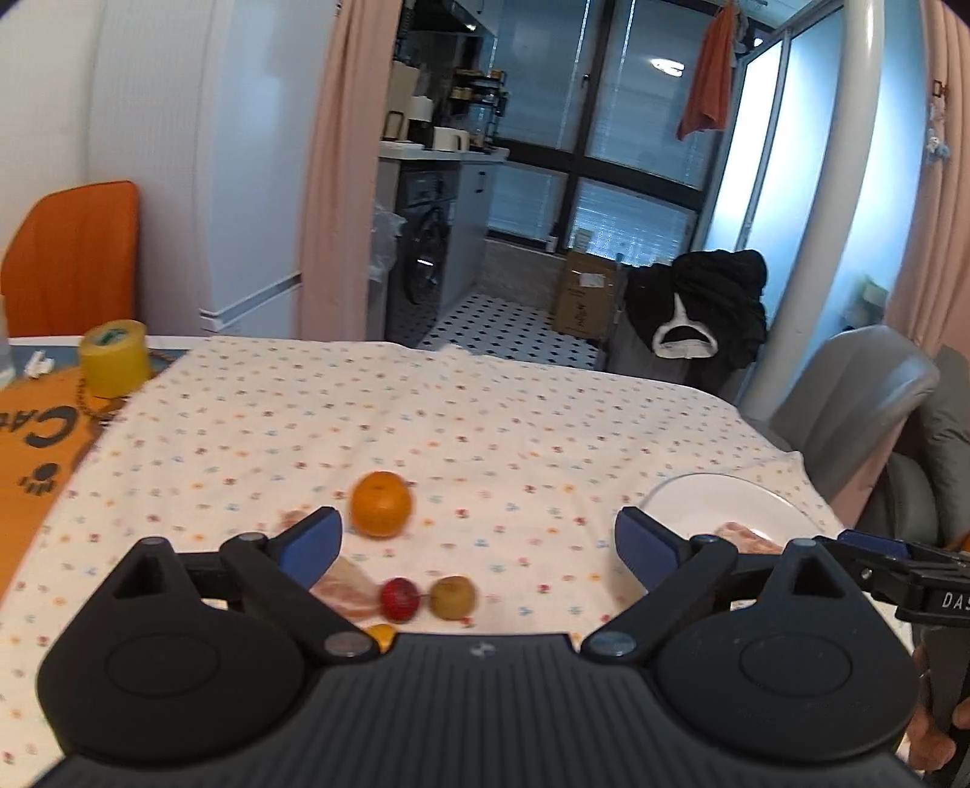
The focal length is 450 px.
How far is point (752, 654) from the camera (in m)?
0.05
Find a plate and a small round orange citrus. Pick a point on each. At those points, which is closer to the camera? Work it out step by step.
Plate: pixel (692, 504), depth: about 32.5 cm
Small round orange citrus: pixel (382, 502), depth: about 27.2 cm
Compare the depths: 27.2 < 32.5
Closer to the camera: small round orange citrus
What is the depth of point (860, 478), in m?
0.94
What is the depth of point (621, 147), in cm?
229.7
